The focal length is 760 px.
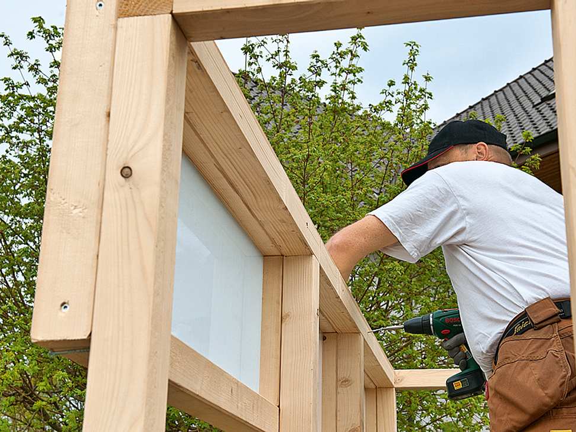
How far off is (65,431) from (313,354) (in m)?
2.60

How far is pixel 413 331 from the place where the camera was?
2788mm

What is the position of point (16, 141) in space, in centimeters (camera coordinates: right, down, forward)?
(-188, -52, 520)

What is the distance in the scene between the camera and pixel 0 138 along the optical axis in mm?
5108

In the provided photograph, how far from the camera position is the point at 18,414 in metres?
5.38

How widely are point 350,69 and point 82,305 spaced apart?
189 inches

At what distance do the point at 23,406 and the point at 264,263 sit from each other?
3.22 m

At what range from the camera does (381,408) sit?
4.20 meters

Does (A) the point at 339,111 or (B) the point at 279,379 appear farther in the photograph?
(A) the point at 339,111

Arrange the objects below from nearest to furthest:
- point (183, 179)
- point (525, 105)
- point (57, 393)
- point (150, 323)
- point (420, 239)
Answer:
point (150, 323)
point (183, 179)
point (420, 239)
point (57, 393)
point (525, 105)

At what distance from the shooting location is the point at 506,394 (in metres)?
1.83

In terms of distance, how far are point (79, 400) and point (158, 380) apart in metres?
3.81

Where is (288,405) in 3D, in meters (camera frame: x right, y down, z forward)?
(0.00, 0.53, 2.11)

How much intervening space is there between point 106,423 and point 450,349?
1.90 meters

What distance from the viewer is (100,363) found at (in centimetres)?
104

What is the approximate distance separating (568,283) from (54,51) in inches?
169

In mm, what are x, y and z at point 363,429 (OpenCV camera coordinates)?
(290, 819, 2926)

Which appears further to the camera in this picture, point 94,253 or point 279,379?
point 279,379

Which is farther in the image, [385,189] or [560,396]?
[385,189]

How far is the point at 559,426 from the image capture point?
174 cm

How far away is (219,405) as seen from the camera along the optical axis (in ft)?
5.06

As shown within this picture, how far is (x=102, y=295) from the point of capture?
1.07 m

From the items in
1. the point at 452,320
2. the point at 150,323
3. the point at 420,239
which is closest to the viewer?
the point at 150,323
